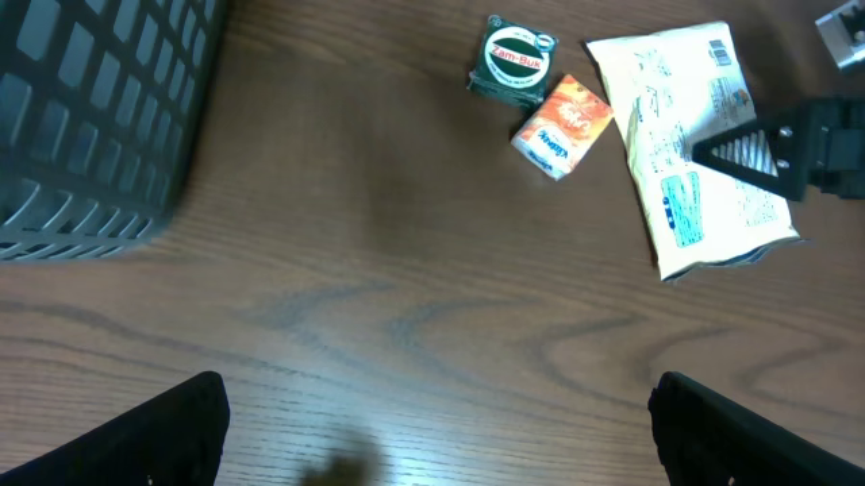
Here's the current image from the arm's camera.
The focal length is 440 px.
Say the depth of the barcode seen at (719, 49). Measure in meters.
about 0.405 m
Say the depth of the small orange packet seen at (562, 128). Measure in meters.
about 0.356 m
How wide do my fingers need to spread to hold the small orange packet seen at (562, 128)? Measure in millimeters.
about 52 mm
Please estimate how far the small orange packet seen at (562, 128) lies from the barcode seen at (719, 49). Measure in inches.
about 7.5 in
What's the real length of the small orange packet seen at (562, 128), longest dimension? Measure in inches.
about 3.0 in
